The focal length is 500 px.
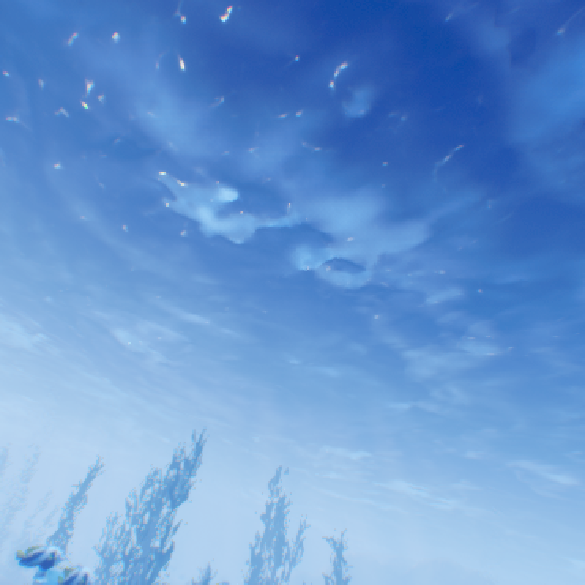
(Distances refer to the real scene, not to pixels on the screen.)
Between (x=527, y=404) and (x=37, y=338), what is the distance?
2276cm

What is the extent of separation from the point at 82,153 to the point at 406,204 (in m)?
7.42

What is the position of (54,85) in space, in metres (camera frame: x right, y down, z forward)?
(-4.70, -4.05, 10.25)

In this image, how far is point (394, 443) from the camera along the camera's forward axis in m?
25.3

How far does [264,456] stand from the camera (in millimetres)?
36824

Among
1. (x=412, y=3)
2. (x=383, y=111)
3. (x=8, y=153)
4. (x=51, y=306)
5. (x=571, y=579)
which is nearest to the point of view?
(x=412, y=3)

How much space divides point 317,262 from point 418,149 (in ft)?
15.1

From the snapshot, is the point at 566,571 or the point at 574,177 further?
the point at 566,571

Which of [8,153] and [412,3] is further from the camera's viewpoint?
[8,153]

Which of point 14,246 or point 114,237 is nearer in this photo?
point 114,237

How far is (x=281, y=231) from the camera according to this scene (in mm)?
12363

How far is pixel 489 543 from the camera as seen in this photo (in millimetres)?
44597

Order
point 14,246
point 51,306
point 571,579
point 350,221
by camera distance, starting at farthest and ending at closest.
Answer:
point 571,579 > point 51,306 > point 14,246 > point 350,221

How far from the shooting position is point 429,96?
325 inches

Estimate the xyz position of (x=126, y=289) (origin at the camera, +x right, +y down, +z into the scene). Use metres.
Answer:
(-5.75, -0.07, 17.64)

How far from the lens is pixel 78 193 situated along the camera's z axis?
1330cm

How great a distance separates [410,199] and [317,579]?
42.4 m

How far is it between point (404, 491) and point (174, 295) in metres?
25.3

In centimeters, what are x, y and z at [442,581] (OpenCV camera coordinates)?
(1174, 2263, 3818)

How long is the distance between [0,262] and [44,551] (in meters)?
13.6

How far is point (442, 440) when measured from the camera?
22.9 m

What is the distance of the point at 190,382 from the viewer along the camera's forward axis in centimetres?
2534

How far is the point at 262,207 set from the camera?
1178 cm
